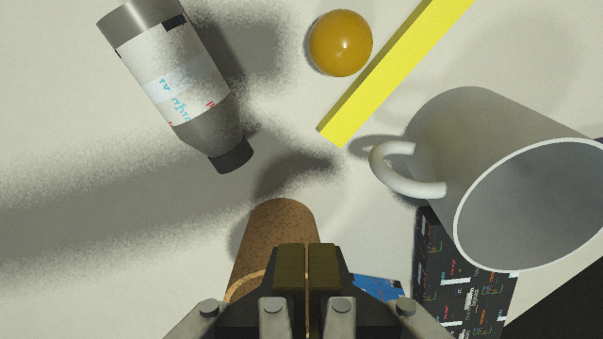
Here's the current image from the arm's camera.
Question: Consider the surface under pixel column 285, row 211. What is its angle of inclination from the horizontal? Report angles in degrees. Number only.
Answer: 85

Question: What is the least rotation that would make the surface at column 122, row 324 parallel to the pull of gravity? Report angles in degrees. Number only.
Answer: 90

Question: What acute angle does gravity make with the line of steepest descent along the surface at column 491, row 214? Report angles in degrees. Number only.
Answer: 1

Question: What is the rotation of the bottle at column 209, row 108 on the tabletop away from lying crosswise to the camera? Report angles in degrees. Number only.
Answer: 64

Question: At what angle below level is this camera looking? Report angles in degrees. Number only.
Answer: 61

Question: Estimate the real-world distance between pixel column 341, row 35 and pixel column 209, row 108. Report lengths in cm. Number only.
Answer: 8.8

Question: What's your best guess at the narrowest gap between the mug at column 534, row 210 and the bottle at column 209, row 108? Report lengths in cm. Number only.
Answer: 8.0

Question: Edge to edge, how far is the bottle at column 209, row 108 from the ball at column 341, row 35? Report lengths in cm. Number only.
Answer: 5.6

